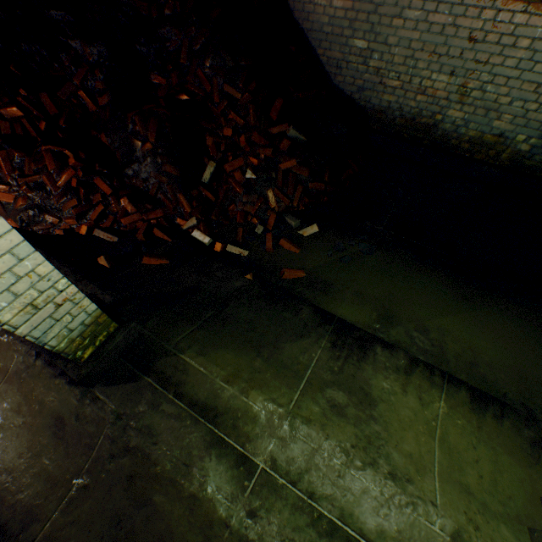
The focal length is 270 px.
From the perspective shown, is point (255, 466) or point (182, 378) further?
point (182, 378)

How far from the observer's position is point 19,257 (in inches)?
61.0

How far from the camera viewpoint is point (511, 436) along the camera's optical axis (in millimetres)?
2523

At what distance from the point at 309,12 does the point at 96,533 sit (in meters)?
6.24

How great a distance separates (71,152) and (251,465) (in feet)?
14.1

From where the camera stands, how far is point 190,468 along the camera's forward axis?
2.10 meters

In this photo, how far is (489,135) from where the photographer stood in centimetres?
376

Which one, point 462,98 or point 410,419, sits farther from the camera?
point 462,98

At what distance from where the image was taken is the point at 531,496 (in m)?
2.23

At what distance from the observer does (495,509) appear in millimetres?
2100

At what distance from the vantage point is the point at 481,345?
10.4ft

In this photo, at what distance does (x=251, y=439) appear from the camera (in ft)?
7.26

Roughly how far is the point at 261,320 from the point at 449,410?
207 centimetres

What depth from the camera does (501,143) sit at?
3758 mm

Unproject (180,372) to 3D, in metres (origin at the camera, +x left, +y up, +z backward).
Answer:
(0.84, -0.94, -2.51)

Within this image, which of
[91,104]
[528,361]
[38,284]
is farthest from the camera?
[91,104]

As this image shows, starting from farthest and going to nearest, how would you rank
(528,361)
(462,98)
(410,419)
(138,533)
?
(462,98) > (528,361) > (410,419) > (138,533)

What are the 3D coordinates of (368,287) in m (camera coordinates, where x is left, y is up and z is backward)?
(-1.30, -0.22, -3.60)

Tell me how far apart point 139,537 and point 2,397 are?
184 centimetres

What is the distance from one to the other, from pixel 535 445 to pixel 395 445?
137 cm

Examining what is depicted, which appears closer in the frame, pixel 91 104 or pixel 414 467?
pixel 414 467

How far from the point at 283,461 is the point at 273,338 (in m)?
1.15

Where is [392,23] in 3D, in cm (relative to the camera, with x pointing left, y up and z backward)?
(-155, 316, -346)
